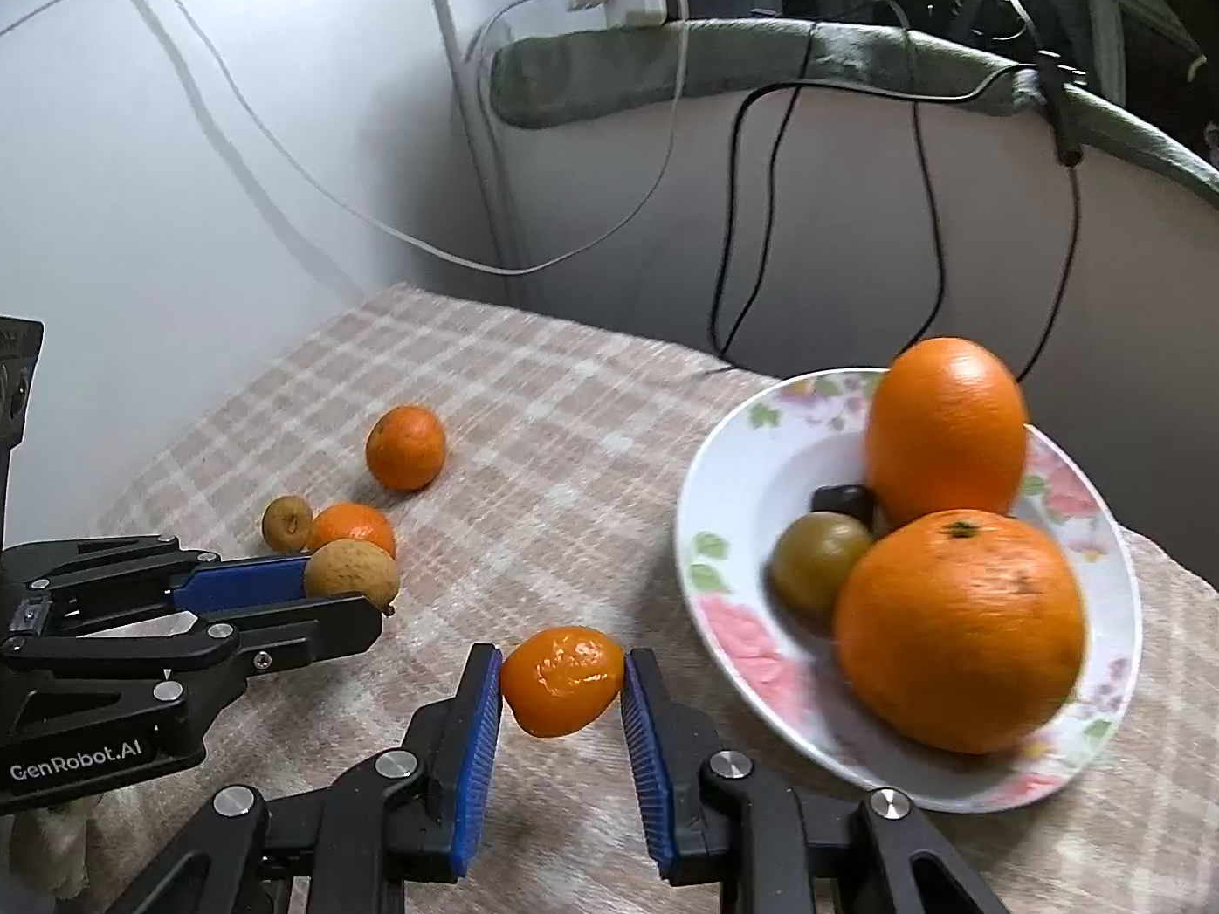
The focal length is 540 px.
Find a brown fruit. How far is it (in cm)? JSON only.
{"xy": [286, 521], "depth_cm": 22.3}
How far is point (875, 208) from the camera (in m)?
0.254
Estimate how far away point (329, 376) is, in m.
0.338
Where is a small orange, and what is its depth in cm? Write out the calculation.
Position in the image: (562, 675)
Opposite edges: (510, 706), (621, 649)
Span in the image = sqrt((621 - 510)^2 + (706 - 649)^2) = 125 px
Real span: about 2.7 cm
Depth = focal length * real span / span in the image = 540 * 2.7 / 125 = 11.7 cm
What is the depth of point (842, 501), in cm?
16.2
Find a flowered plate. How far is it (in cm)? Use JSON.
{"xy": [791, 442], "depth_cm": 19.0}
